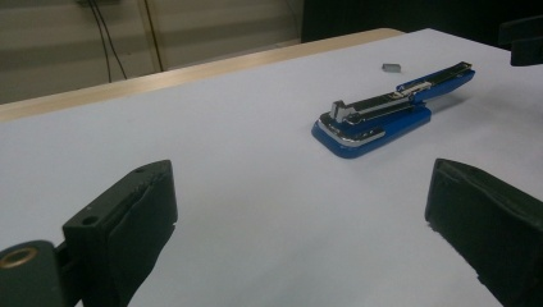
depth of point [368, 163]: 25 cm.
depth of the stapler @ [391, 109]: 27 cm.
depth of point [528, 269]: 6 cm.
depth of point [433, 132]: 29 cm.
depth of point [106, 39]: 116 cm.
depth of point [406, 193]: 22 cm.
